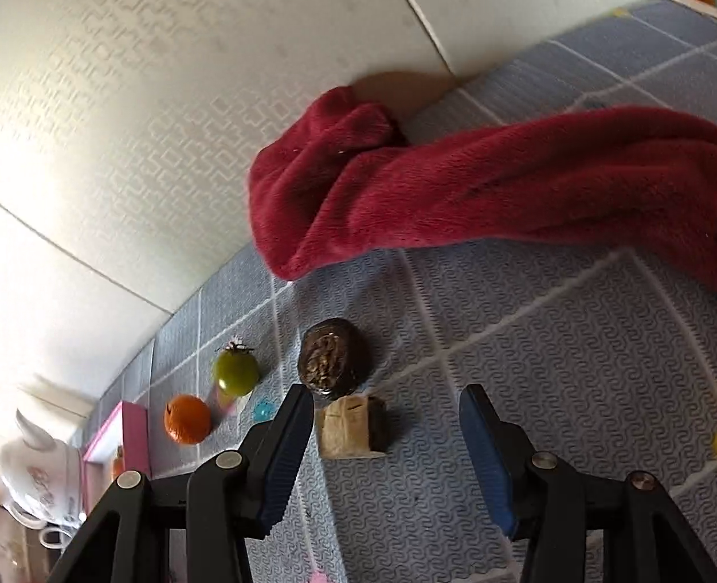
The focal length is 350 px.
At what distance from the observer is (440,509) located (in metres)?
0.13

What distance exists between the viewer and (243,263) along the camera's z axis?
31.8cm

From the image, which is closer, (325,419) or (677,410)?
(677,410)

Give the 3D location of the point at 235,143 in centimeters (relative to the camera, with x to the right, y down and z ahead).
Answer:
(-10.4, -12.3, 26.4)

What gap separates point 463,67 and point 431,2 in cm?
6.9

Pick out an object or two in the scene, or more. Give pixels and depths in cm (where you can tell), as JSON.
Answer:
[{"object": "red towel", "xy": [565, 201], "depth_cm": 12.3}, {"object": "dark round fruit", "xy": [333, 359], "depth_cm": 17.6}, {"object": "green tomato", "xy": [236, 374], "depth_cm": 21.6}, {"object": "white flowered kettle", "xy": [37, 470]}, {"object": "cut tan chunk", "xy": [353, 433], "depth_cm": 14.2}]

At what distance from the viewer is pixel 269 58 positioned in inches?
8.63

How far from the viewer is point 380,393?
17.4 cm

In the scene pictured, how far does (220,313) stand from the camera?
30.5cm

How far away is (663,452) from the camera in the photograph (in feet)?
0.28

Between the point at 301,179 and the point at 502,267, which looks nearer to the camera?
the point at 502,267

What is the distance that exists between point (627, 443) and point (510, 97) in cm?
24.0

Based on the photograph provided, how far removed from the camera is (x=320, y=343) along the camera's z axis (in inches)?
7.18

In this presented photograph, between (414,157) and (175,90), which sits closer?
(414,157)

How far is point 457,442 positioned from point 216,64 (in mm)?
290

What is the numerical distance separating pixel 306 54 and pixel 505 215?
0.653ft

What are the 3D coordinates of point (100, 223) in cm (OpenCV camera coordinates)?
(-25.4, -6.6, 27.2)

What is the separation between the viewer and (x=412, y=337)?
17.8cm
